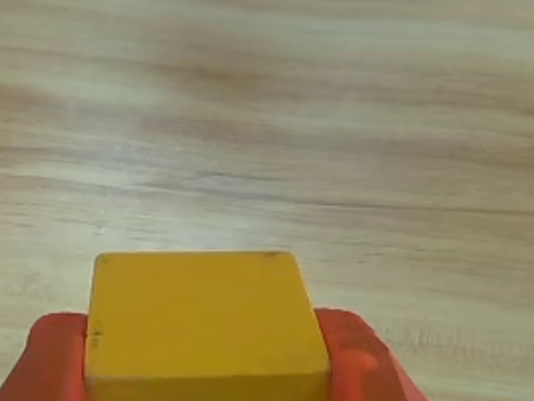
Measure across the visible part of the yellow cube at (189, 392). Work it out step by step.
True span ≈ 3.8 cm
Endpoints: (88, 392), (327, 392)
Apparent span = 327 - 88 = 239 px
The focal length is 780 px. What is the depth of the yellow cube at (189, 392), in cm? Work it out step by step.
Depth = focal length · true span / apparent span = 780 · 3.8 / 239 = 12.4 cm
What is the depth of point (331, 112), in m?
0.279
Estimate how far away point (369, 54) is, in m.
0.270
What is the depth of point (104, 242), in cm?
30.1
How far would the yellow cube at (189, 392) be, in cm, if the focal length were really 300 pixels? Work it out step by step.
Depth = focal length · true span / apparent span = 300 · 3.8 / 239 = 4.8 cm
